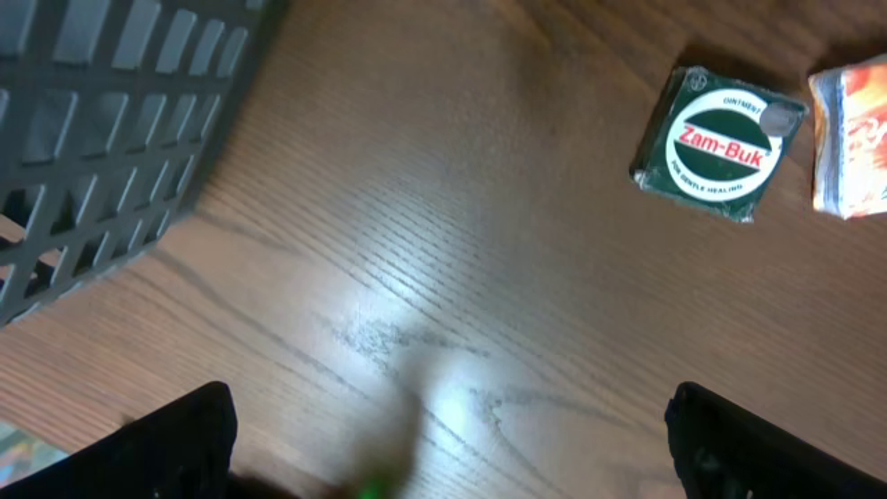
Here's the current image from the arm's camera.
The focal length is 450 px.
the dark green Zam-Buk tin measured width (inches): 2.6
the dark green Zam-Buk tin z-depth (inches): 8.9
